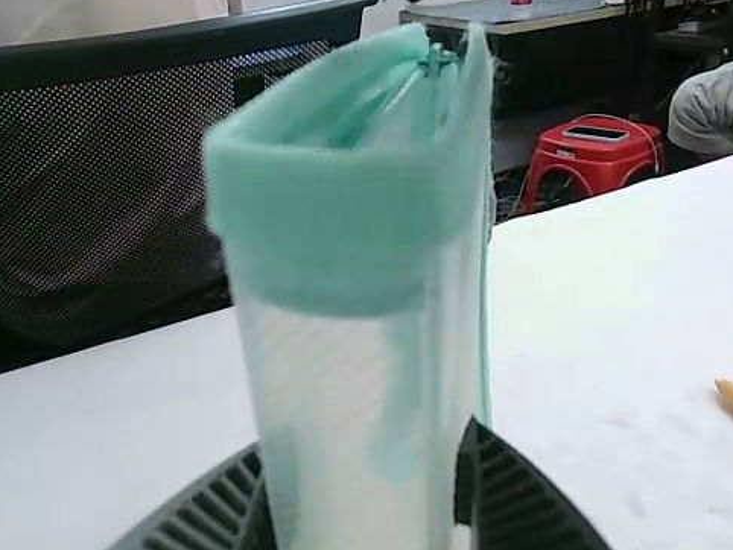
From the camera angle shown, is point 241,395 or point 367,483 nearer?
point 367,483

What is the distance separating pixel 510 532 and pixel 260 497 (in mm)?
40

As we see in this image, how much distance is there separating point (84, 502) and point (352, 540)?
0.273 metres

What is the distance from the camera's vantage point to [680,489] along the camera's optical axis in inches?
13.01

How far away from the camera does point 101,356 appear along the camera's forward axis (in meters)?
0.462

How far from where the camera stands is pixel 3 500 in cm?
35.1

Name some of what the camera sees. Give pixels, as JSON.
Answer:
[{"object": "black mesh chair", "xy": [34, 173]}, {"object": "red stool", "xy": [604, 149]}, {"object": "pouch", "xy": [353, 248]}]

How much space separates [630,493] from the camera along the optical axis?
1.089ft

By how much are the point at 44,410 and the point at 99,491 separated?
0.328 ft

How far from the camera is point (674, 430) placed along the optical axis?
36.7cm

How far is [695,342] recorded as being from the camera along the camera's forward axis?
1.412 feet

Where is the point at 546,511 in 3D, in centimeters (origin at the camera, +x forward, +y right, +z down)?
(10.1, 2.6, 3.5)

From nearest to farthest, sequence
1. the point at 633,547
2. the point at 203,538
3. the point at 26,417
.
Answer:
the point at 203,538
the point at 633,547
the point at 26,417

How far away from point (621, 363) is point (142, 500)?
28.5cm

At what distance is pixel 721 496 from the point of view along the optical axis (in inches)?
12.77

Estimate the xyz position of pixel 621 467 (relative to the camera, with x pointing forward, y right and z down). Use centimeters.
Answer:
(34.8, 12.8, 9.7)

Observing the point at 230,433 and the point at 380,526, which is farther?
the point at 230,433

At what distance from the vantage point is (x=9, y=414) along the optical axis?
421mm
